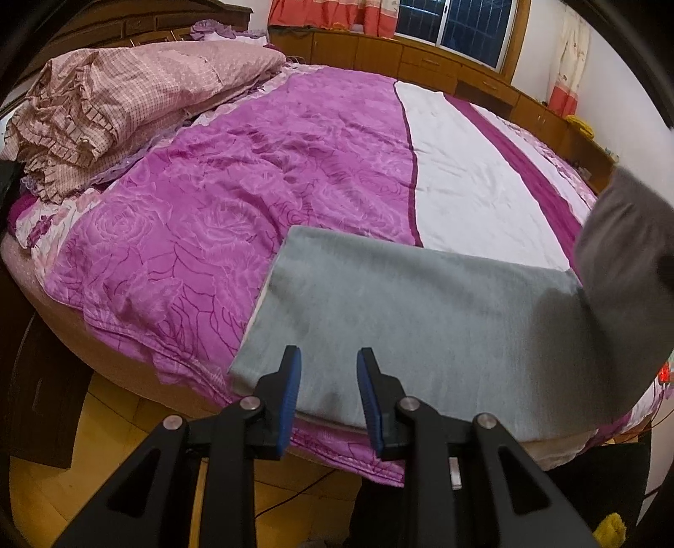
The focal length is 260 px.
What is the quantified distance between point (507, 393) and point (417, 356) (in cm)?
8.6

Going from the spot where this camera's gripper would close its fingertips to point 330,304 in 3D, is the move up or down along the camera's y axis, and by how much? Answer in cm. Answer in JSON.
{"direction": "up", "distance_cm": 2.4}

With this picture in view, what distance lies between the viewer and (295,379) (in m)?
0.10

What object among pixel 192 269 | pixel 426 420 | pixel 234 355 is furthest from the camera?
pixel 192 269

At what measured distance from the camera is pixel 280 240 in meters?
0.22

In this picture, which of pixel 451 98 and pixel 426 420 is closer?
pixel 426 420

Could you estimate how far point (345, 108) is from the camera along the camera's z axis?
0.51 meters

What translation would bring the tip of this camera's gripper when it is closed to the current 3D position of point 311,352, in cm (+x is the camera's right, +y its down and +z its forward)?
(-0.9, 0.6, 2.8)

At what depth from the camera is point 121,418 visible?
1.495 feet

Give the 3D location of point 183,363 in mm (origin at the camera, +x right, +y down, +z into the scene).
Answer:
(-101, 54, 160)

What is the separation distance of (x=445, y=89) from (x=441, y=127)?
1838 mm

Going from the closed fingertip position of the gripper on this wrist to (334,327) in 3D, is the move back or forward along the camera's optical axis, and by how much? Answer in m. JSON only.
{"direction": "forward", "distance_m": 0.038}

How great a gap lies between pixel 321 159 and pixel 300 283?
20.7cm

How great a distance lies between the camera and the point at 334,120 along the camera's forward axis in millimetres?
439

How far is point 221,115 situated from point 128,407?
0.74 meters

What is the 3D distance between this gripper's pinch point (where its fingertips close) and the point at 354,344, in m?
0.04

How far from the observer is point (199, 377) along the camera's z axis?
6.35 inches

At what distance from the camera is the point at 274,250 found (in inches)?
8.34

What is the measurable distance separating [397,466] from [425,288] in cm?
13.8

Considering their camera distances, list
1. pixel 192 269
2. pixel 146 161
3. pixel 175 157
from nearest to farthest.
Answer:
pixel 192 269, pixel 146 161, pixel 175 157

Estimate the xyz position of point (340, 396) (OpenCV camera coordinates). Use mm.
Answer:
(9, 65, 145)

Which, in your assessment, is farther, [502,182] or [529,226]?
[502,182]

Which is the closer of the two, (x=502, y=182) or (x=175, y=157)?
(x=175, y=157)

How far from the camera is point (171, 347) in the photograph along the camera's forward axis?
0.16m

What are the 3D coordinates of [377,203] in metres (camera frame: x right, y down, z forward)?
(0.055, -0.090, 0.263)

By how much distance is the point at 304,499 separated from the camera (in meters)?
0.44

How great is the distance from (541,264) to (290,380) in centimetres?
35.6
